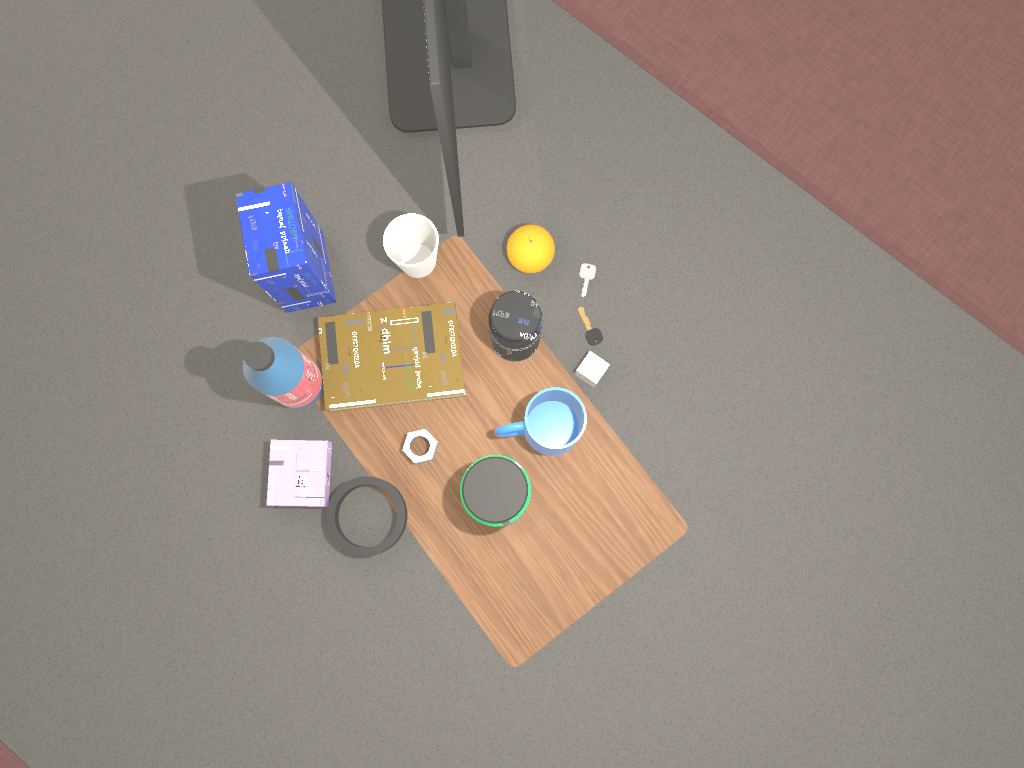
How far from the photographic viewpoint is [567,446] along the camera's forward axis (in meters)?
1.01

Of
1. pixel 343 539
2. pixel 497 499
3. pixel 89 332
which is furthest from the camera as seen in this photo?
pixel 89 332

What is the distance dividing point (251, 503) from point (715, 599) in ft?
1.92

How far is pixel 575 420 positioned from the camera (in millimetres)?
1104

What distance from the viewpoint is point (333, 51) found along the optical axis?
1.19m

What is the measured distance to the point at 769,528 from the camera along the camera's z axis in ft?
3.56

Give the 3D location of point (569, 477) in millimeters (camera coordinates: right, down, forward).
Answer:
(72, 117, 1096)

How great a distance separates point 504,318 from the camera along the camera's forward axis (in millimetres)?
1004

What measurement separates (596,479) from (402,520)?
0.25 metres

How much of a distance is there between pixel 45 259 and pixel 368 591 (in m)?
0.61

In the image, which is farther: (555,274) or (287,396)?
(555,274)

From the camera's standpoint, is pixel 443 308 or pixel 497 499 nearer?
pixel 497 499

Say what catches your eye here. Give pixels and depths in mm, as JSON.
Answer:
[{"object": "key", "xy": [586, 276], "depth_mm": 1136}]

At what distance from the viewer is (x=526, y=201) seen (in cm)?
115.7

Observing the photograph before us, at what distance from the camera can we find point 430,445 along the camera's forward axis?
108.2 centimetres

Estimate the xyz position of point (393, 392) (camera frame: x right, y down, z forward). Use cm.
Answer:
(-14.8, 1.1, 109.2)

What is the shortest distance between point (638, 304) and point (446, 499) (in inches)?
13.82

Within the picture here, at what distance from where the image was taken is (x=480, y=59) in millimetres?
1179
